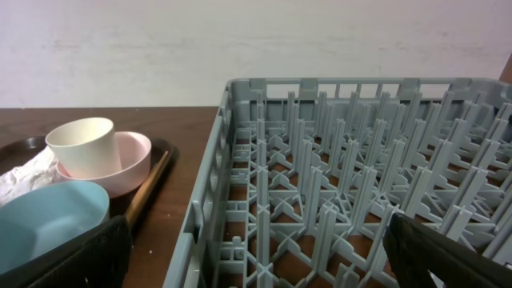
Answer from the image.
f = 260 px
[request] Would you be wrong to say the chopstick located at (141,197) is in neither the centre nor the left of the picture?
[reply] yes
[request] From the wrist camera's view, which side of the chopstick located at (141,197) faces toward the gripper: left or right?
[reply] right
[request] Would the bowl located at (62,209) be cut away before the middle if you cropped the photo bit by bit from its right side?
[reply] no
